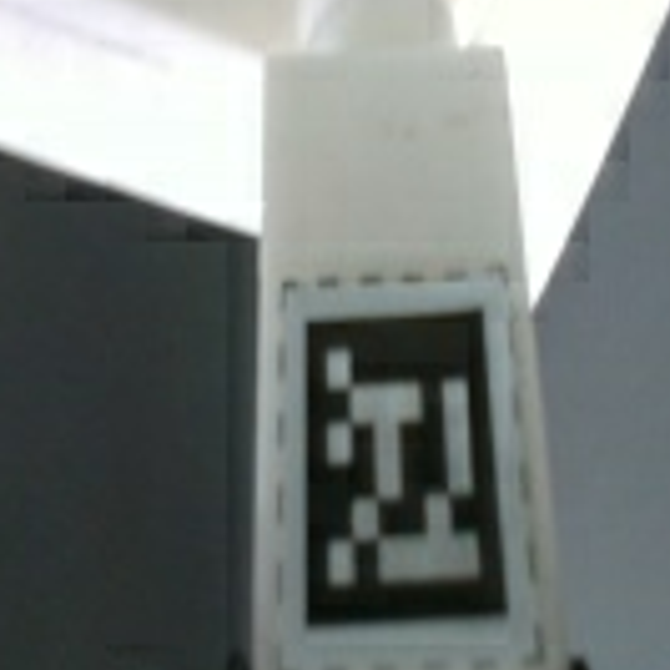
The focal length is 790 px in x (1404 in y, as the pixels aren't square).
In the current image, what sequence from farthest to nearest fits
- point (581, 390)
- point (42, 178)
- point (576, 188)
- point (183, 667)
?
point (183, 667) > point (581, 390) > point (42, 178) > point (576, 188)

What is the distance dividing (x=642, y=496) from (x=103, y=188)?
176 mm

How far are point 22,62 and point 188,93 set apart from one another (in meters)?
0.029

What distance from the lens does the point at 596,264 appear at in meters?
0.208

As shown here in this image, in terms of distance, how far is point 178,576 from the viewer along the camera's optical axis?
28.9 centimetres

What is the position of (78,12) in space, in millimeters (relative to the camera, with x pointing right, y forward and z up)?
(-45, 140, 32)

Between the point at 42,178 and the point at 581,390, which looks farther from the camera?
the point at 581,390

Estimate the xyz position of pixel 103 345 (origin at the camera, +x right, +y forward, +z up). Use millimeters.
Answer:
(-66, 228, -2)

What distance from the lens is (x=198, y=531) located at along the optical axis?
10.82 inches

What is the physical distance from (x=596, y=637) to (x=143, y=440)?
17.6cm

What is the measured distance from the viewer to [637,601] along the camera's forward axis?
11.46 inches

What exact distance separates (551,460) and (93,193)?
0.145 meters

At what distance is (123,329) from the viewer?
22.5cm

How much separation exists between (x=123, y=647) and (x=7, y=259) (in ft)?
0.430

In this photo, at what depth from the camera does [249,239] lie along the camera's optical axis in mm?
208

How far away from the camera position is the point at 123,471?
25.8cm

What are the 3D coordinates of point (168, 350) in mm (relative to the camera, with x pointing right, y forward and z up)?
(-48, 229, -2)

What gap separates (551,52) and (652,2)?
0.056 feet

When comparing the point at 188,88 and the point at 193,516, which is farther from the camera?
the point at 193,516

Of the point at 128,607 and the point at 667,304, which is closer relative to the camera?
the point at 667,304

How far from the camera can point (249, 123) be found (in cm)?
14.9

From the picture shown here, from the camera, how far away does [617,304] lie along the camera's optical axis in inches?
8.48

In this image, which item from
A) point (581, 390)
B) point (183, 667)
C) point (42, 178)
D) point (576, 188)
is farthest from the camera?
point (183, 667)
